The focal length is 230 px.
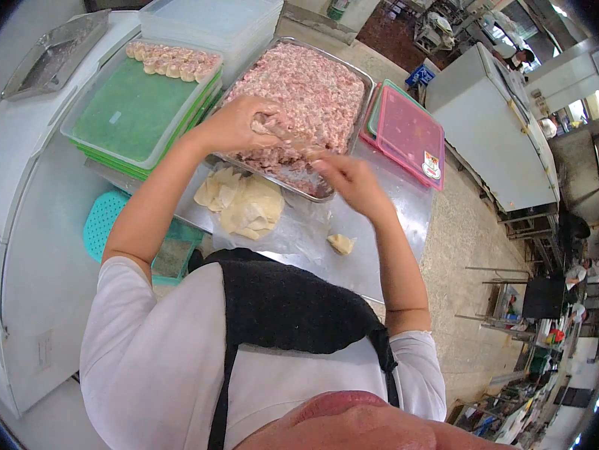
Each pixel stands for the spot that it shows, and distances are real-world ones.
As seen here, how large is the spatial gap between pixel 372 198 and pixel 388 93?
22.23 inches

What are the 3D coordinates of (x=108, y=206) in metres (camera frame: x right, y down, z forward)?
(-0.685, -0.069, 0.612)

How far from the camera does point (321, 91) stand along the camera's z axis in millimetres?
535

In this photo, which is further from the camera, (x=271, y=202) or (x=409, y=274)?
(x=271, y=202)

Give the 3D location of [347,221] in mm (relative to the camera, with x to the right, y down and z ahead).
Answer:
(123, -8, 588)

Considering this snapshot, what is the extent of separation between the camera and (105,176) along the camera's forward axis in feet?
1.418

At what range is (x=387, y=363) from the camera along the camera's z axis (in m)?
0.215

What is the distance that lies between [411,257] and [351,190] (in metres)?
0.146

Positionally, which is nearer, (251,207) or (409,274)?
(409,274)

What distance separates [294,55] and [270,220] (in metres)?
0.484

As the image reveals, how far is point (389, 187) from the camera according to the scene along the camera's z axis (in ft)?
2.054

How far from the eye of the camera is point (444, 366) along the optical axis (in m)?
1.733

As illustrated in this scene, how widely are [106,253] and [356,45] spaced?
9.041 feet

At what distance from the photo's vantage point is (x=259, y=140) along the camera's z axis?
0.274 m

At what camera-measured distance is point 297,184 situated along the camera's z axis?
525 mm

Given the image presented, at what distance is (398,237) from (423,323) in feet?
0.529

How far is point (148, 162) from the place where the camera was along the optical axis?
0.315 meters

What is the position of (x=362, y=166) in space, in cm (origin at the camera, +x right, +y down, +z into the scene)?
(8.8, -8.2, 30.6)

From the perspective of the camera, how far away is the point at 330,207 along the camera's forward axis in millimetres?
576

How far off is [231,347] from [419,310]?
0.328 meters
